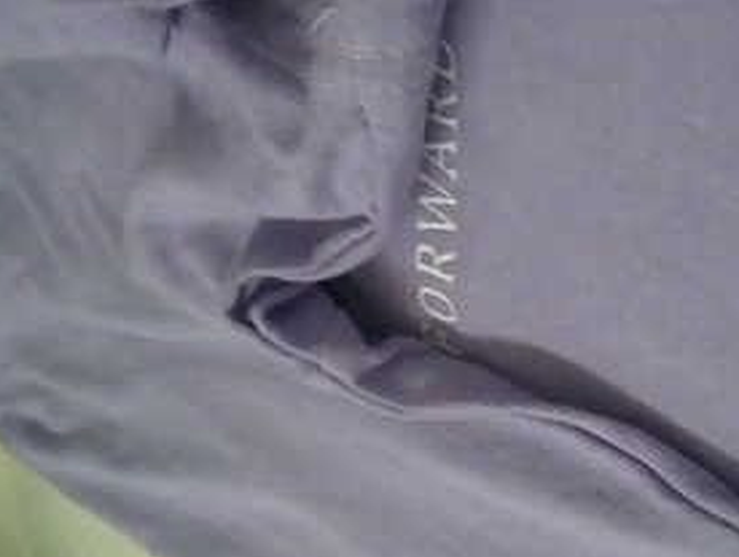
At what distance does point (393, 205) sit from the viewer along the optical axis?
0.18 meters

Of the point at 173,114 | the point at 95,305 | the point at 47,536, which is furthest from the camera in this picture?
the point at 47,536

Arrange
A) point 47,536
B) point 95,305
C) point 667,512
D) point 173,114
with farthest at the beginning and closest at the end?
1. point 47,536
2. point 95,305
3. point 173,114
4. point 667,512

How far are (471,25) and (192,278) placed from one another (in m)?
0.09

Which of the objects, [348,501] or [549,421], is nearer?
[549,421]

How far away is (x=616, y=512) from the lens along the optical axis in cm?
17.7

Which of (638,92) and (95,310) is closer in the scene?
(638,92)

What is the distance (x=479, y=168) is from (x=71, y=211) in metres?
0.14

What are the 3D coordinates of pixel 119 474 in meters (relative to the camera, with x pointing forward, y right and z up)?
(0.310, -0.071, -0.056)

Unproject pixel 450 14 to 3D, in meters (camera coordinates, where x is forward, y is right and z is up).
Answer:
(0.159, 0.012, 0.039)

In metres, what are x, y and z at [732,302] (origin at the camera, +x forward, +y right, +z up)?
(0.143, 0.051, -0.003)

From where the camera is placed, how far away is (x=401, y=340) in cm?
19.6

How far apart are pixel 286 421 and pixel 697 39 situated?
0.14 meters

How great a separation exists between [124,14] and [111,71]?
0.109ft

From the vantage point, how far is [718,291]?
14.4 centimetres

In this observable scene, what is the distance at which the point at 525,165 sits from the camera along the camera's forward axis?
6.27 inches

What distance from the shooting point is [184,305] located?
238 mm

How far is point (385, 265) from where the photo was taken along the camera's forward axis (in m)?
0.19

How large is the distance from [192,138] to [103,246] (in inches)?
2.66

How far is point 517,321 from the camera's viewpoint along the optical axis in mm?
174

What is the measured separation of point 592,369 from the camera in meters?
0.17

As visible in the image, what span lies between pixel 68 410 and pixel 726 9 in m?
0.25

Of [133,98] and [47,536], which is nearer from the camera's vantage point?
[133,98]
